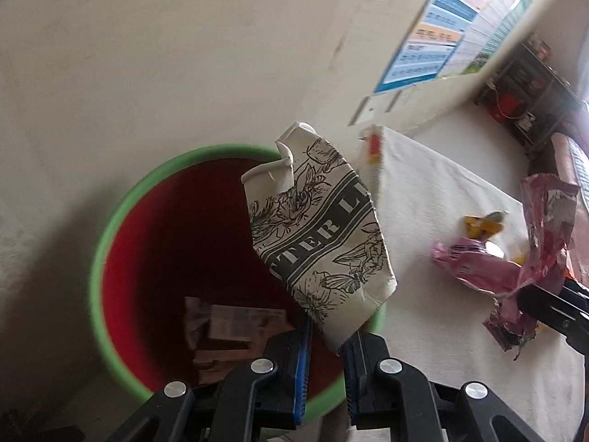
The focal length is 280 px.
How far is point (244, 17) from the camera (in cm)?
18.5
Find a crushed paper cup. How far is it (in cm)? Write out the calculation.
Pixel: (321, 229)
Opposite edges: (271, 272), (370, 194)
Apparent span = sqrt((370 - 271)^2 + (272 - 194)^2) = 126 px
Actual span: about 4.8 cm
Distance = focal length * actual span / apparent span = 280 * 4.8 / 126 = 10.7 cm
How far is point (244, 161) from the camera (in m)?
0.252
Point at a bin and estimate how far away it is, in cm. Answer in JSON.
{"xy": [112, 257], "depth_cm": 18.3}
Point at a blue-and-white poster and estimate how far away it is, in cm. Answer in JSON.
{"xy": [458, 24], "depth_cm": 49.7}
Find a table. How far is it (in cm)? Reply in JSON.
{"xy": [453, 211], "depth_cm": 35.8}
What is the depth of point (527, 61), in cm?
147.8
